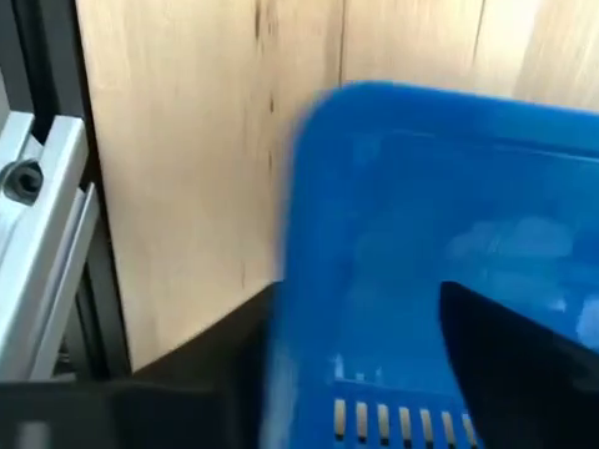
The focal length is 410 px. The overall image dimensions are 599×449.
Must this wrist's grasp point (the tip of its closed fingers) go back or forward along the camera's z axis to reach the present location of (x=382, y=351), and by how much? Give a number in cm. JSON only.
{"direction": "forward", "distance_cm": 2.0}

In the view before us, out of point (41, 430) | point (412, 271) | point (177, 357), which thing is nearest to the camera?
point (41, 430)

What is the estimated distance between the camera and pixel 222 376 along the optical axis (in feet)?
0.201

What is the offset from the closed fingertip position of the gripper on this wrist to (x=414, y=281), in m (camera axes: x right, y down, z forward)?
(0.015, -0.003, 0.007)

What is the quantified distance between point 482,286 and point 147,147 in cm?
10.0

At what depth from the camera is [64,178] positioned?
0.106 metres

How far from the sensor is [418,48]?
0.090 m

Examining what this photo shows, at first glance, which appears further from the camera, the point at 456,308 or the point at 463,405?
the point at 463,405

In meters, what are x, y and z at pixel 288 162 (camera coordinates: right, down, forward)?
(-0.002, -0.016, 0.105)

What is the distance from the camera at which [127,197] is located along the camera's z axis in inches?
4.49

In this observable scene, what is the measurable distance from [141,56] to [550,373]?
0.105m

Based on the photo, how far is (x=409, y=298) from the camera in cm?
11.8

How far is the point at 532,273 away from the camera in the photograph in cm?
11.0

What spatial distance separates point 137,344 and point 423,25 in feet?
0.416

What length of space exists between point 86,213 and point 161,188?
0.021m

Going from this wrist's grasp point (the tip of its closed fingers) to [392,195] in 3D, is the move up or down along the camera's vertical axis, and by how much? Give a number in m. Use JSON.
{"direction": "up", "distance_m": 0.027}

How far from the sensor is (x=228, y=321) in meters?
0.081

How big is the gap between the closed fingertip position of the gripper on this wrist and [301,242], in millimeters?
24

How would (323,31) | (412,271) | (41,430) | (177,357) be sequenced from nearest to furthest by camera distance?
(41,430) < (177,357) < (323,31) < (412,271)

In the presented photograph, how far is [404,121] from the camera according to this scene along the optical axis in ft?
0.308

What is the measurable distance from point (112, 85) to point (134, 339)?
8.1 centimetres

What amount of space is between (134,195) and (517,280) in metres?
0.110

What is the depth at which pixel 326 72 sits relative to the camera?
0.095 meters

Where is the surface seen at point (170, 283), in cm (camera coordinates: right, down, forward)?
(-3.9, 1.8, 12.5)

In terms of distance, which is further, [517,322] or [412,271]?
[412,271]

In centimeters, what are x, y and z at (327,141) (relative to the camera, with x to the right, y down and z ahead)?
(0.7, -2.0, 9.9)

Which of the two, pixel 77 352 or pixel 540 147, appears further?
pixel 77 352
